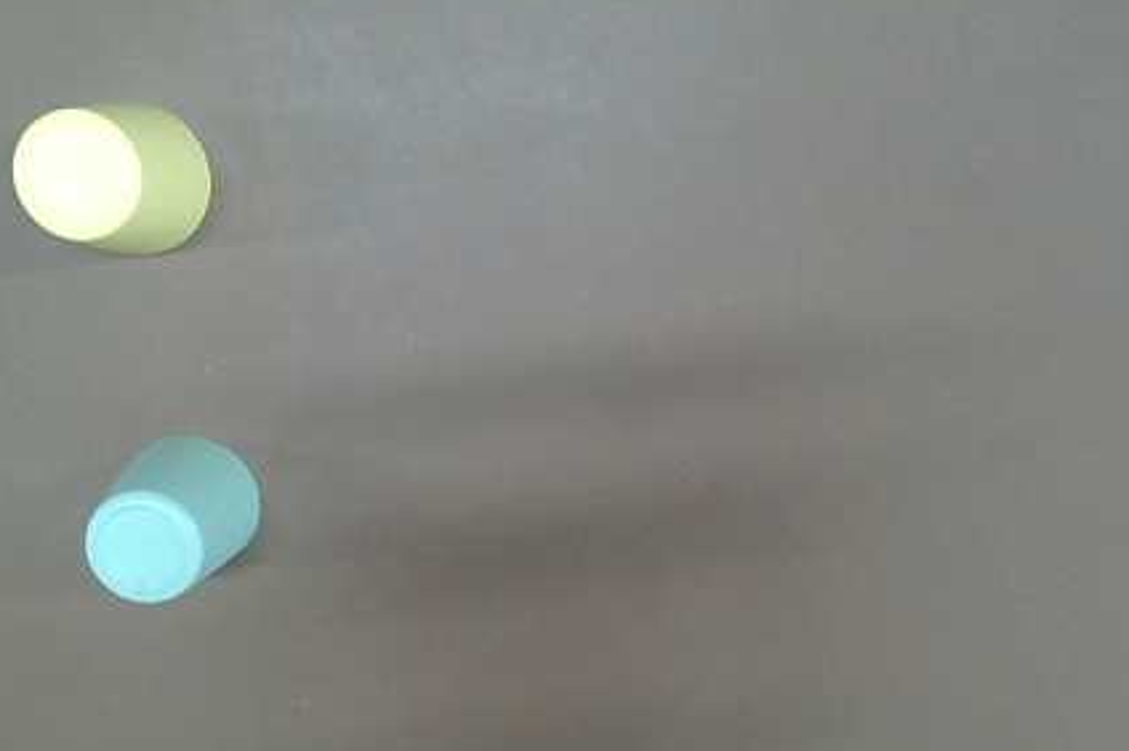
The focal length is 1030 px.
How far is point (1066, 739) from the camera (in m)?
0.607
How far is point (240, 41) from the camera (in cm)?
51.4
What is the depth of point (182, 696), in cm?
59.3
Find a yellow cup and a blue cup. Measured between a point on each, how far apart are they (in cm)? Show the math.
Yellow cup: at (115, 174), depth ≈ 44.9 cm
Blue cup: at (179, 512), depth ≈ 48.6 cm
Offset across the image ≈ 15.1 cm
Depth offset = 48.6 - 44.9 = 3.7 cm
Straight-line distance = sqrt(offset across the image^2 + depth offset^2) = sqrt(15.1^2 + 3.7^2) = 15.5 cm
